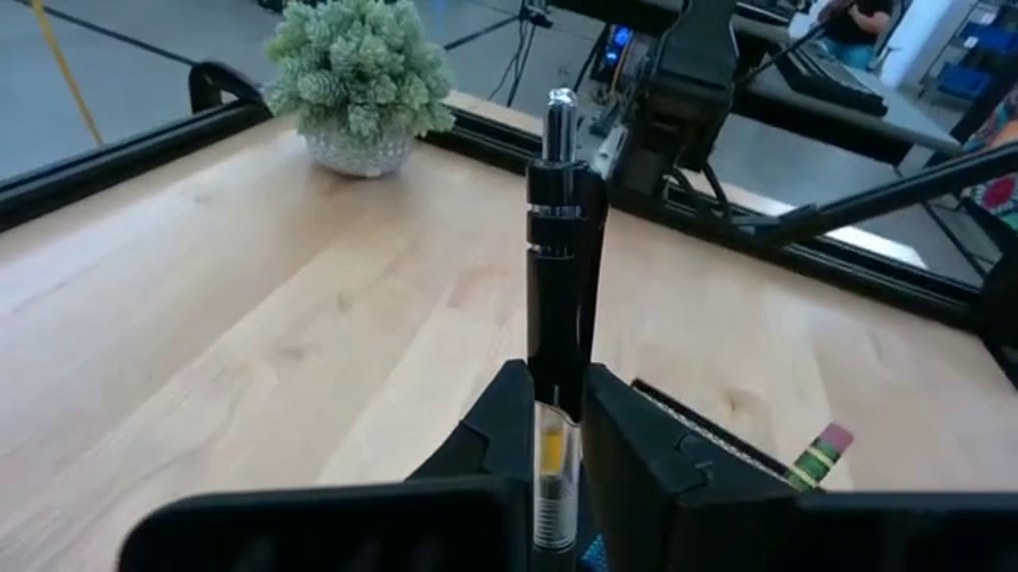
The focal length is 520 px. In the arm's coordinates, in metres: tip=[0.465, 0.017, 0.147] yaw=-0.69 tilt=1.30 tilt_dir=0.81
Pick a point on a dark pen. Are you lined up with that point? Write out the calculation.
Dark pen: pixel (560, 272)
Where the gripper would land if lowered straight down: (560, 381)
Offset right in the picture ~ -0.009 m
Offset up in the picture ~ -0.001 m
Picture right, in the arm's axes = (cos(yaw), sin(yaw)) = (cos(-0.69), sin(-0.69)) = (0.771, -0.637)
Picture up, in the arm's axes = (-sin(yaw), cos(yaw)) = (0.637, 0.771)
Move = offset right * picture right + offset up * picture up = -0.009 * (0.771, -0.637) + (-0.001) * (0.637, 0.771) = (-0.008, 0.005) m
New position = tip + move = (0.465, 0.017) + (-0.008, 0.005) = (0.457, 0.022) m
Distance to move = sqrt((-0.008)**2 + 0.005**2) = 0.009 m
Lined up (within 0.02 m)? 0.009 < 0.02, so yes
